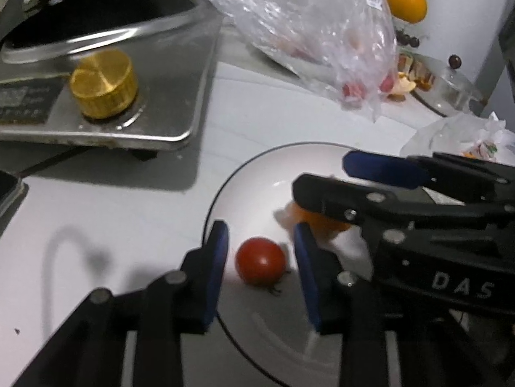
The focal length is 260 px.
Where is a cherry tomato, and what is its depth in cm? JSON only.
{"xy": [259, 259], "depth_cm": 12.2}
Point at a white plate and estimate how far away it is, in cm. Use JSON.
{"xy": [268, 327], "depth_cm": 11.6}
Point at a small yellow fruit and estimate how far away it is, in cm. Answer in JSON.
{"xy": [406, 2], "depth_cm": 39.6}
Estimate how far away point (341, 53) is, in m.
0.289
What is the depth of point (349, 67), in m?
0.297
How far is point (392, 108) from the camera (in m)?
0.346
